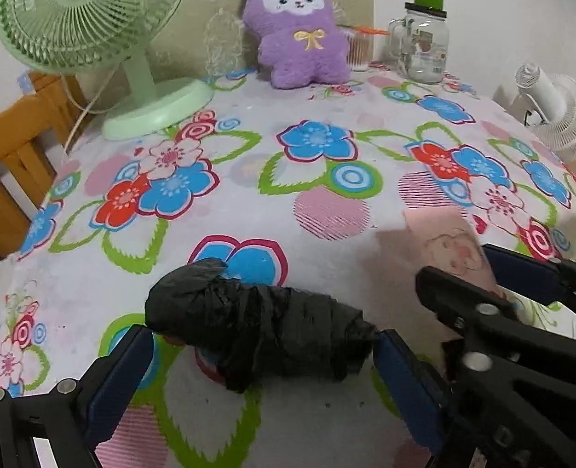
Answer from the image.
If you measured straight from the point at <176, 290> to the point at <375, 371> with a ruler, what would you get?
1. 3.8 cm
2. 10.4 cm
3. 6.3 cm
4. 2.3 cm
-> 2
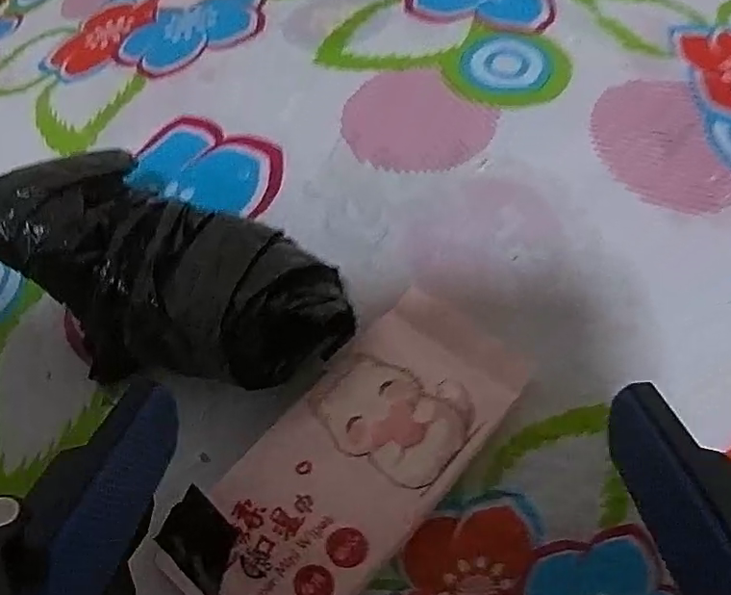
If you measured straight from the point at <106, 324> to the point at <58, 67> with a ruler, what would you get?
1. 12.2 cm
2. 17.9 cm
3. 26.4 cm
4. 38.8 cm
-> 2
